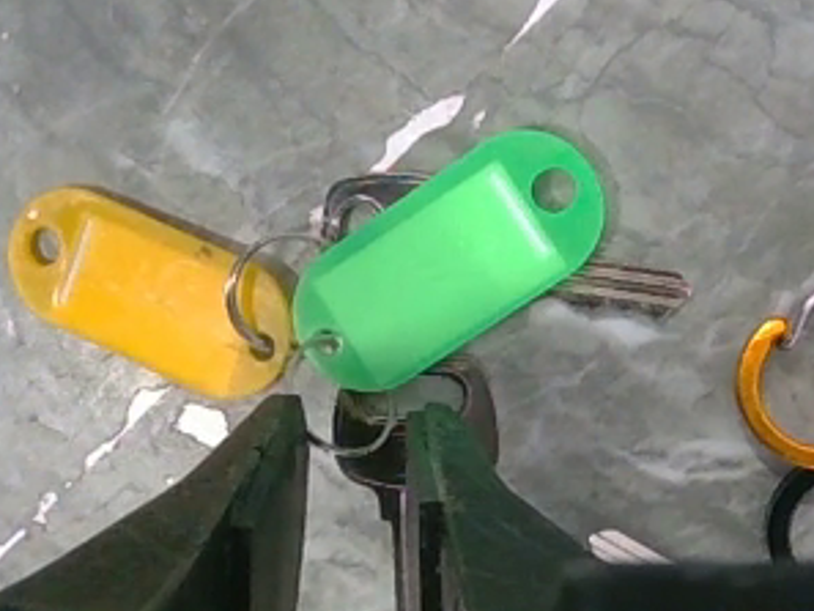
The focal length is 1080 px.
The breadth of the yellow tag seen at column 111, row 269 is about 2 centimeters.
The true width of the green tag seen at column 513, row 215 is 2 centimeters.
Measured end to end, the green tag seen at column 513, row 215 is approximately 5 centimeters.
